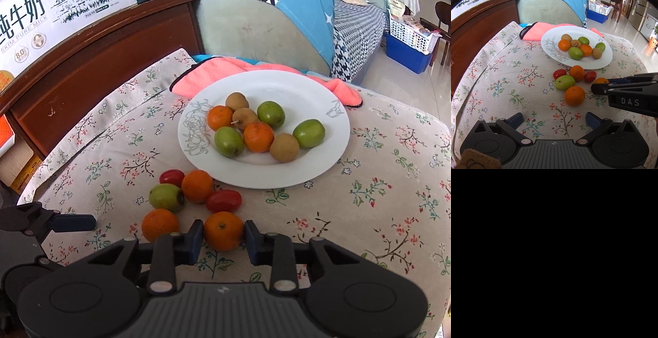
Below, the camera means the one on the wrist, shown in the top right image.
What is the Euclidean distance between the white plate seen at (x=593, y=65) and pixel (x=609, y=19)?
approx. 2.372 meters
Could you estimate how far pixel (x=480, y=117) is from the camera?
approx. 0.145 meters
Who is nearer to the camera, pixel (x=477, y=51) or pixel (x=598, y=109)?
pixel (x=598, y=109)
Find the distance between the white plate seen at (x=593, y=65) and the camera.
approx. 0.201 meters
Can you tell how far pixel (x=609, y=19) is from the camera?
approx. 1.540 meters
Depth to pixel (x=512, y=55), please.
approx. 0.233 meters
